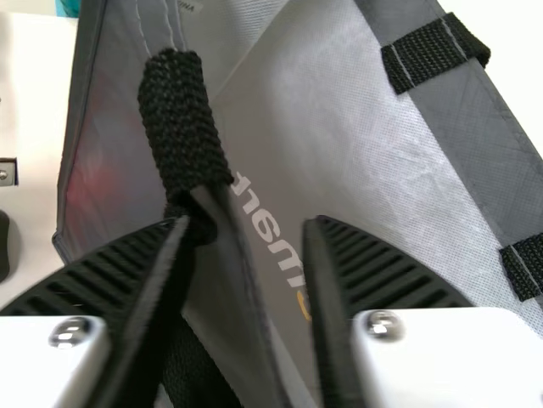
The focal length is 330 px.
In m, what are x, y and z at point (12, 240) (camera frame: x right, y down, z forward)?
(-0.305, 0.044, 0.387)

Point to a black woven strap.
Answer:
[182,120]

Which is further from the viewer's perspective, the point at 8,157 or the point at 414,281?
the point at 8,157

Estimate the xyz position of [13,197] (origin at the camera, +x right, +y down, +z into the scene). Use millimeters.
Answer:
(-315, -7, 402)

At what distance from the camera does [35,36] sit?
1.566ft

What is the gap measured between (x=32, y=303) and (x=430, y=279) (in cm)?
9.3

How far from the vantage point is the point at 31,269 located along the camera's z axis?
385mm

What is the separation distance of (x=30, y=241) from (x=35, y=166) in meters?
0.099

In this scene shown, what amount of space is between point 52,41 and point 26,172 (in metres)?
0.210

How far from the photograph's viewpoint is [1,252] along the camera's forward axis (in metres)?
0.371

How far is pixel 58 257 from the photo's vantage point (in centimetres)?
39.9

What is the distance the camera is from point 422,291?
7.8 centimetres

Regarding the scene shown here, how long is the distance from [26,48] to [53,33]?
46 millimetres

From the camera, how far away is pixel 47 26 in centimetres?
49.0

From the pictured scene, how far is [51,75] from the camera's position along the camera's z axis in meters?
0.467

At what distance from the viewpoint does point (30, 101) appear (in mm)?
445

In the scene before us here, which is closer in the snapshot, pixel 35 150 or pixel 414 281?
pixel 414 281
